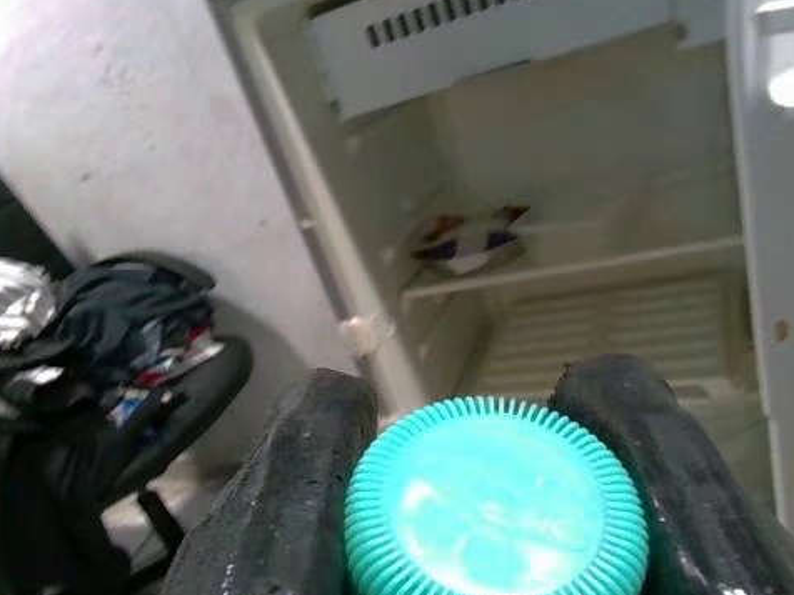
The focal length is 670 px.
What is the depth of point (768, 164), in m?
0.39
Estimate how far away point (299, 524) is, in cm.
6.4
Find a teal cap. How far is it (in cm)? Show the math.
Pixel: (494, 562)
Edge pixels: (347, 564), (648, 564)
Span in pixels = 648 - 347 = 301 px
True span ≈ 3.0 cm
Distance from the camera = focal length × true span / span in pixels = 670 × 3.0 / 301 = 6.7 cm
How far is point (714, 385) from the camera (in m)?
0.73
